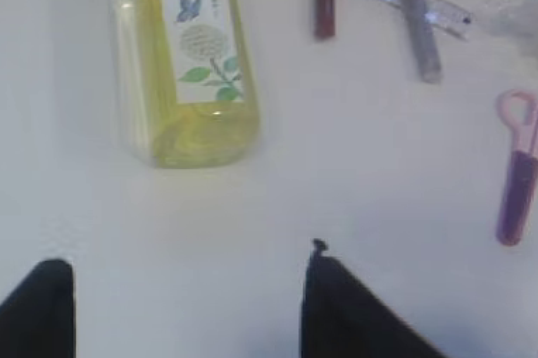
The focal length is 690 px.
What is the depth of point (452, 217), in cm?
43.7
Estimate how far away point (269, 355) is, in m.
0.373
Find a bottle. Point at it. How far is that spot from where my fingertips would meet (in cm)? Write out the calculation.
Where the fingertips would meet: pixel (190, 306), depth ~ 12.0 cm
Bottle: pixel (202, 119), depth ~ 37.2 cm
Forward = object depth - fingertip depth = 37.2 - 12.0 = 25.2 cm
Right of the fingertips ~ 1.1 cm
Down from the fingertips ~ -3.5 cm
Total distance = sqrt(forward**2 + right**2 + down**2) = sqrt(25.2**2 + 1.1**2 + (-3.5)**2) = 25.5 cm
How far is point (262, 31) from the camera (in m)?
0.484
